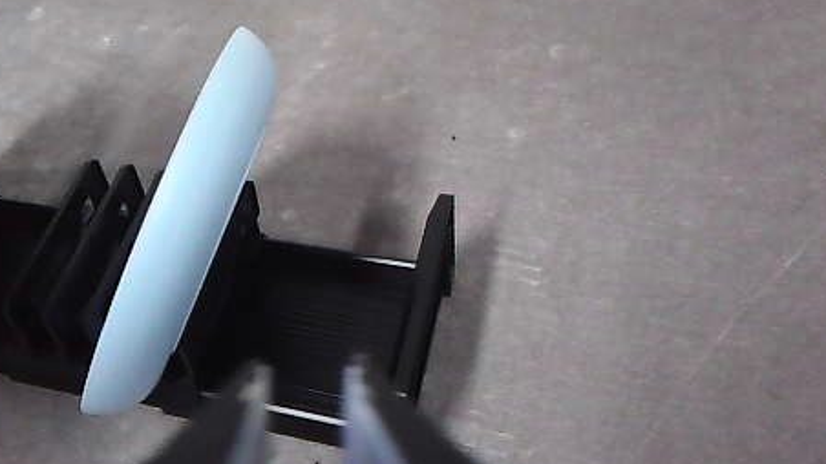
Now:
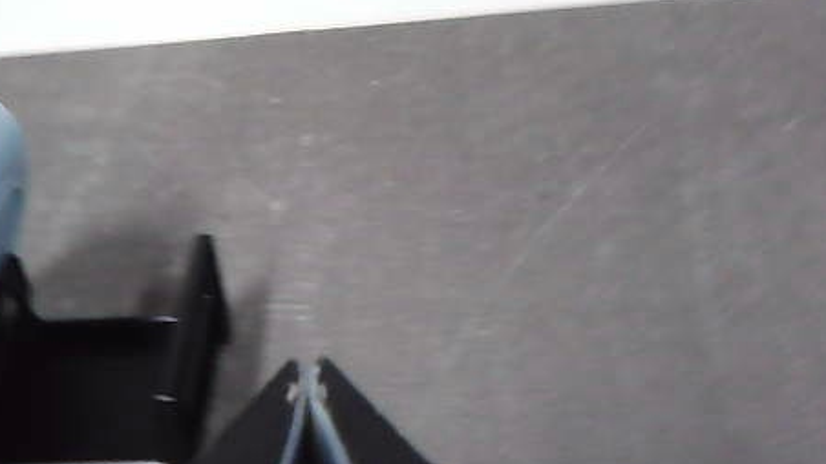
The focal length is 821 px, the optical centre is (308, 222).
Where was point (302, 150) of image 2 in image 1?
[550, 65]
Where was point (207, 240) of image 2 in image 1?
[450, 202]
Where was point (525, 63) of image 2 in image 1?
out of view
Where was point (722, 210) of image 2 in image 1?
out of view
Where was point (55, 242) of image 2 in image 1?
[278, 138]
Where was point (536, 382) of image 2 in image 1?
[789, 417]
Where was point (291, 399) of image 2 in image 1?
on the gripper
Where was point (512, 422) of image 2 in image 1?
[754, 460]
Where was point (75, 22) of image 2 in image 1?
out of view
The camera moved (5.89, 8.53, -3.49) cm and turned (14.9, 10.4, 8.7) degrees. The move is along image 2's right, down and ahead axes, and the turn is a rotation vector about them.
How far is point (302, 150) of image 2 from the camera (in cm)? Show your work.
In image 1: (550, 65)
Lens distortion: small
Without the rotation = (550, 65) rotated by (-14.9, -10.4, -8.7) degrees = (382, 260)
Parallax in y = 260 - 150 = 110 px
Pixels from centre = 260 - 222 = 38 px
Depth = (focal length · move down - pixels from centre · move ahead) / parallax = (821 · 8.53 - 38 · (-3.49)) / 110 = (7003.13 - (-132.62)) / 110 = 7135.75 / 110 = 64.9 cm
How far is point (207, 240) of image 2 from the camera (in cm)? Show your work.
In image 1: (450, 202)
Lens distortion: small
Without the rotation = (450, 202) rotated by (-14.9, -10.4, -8.7) degrees = (313, 407)
Parallax in y = 407 - 240 = 167 px
Pixels from centre = 407 - 222 = 185 px
Depth = (focal length · move down - pixels from centre · move ahead) / parallax = (821 · 8.53 - 185 · (-3.49)) / 167 = (7003.13 - (-645.65)) / 167 = 7648.78 / 167 = 45.8 cm
